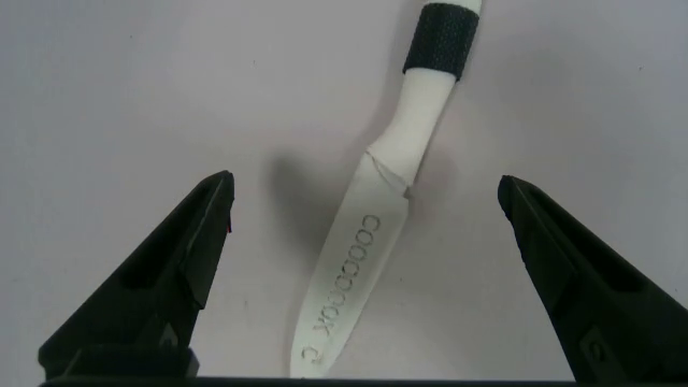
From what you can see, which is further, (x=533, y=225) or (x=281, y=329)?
(x=281, y=329)

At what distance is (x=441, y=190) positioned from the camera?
189mm

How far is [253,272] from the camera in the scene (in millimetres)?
191

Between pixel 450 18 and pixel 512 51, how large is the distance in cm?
4.9

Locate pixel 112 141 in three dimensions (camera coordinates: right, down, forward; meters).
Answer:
(-0.126, -0.029, 0.190)

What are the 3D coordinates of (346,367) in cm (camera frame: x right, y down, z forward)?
(0.3, 9.6, 19.2)

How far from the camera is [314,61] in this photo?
189 mm

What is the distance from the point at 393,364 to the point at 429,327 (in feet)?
0.094

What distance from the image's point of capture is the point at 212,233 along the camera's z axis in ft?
0.357

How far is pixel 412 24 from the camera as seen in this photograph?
187 mm

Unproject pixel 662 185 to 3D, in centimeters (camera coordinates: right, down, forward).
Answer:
(17.4, -0.4, 18.9)

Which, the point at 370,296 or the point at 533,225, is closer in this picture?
the point at 533,225

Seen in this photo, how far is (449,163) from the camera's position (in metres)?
0.189

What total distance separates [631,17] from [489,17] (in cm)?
7.6

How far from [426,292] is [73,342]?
16.1 centimetres

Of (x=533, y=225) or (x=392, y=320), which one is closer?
(x=533, y=225)

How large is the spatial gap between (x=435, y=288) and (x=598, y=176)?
4.22 inches

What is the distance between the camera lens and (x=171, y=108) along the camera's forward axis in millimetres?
190

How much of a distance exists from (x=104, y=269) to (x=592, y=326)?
0.720 ft

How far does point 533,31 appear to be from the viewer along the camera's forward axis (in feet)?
0.616

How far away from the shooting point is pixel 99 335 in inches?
2.56
